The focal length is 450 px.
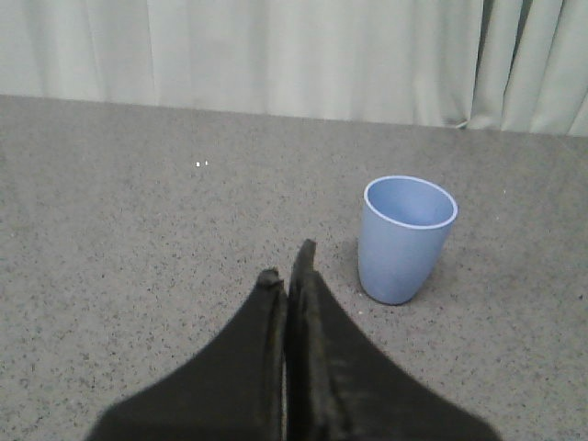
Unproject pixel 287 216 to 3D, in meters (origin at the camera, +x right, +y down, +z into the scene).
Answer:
(-0.009, 0.019, 0.535)

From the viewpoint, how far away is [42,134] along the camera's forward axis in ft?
2.159

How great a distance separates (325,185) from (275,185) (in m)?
0.067

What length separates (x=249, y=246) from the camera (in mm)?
485

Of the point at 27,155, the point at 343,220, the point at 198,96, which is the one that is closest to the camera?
the point at 343,220

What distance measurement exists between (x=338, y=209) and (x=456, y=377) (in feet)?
0.788

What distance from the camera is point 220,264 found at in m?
0.460

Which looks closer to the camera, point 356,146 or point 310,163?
point 310,163

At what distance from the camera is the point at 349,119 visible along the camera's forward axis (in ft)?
2.541

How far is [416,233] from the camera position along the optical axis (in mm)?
361

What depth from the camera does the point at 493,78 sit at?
72.7 centimetres

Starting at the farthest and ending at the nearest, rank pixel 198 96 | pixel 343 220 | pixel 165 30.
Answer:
pixel 198 96
pixel 165 30
pixel 343 220

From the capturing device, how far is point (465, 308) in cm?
43.3

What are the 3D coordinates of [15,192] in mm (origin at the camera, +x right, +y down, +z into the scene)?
(-331, -9, 538)

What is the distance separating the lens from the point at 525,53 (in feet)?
2.332

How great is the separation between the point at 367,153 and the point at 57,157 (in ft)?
1.419

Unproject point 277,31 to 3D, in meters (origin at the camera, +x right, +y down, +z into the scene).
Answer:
(-0.028, -0.260, 0.698)

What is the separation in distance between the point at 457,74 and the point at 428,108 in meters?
0.071

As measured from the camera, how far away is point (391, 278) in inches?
15.78

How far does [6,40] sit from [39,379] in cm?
59.0

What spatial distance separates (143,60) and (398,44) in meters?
0.401

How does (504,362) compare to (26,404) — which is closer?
(26,404)

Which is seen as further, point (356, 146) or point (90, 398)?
point (356, 146)
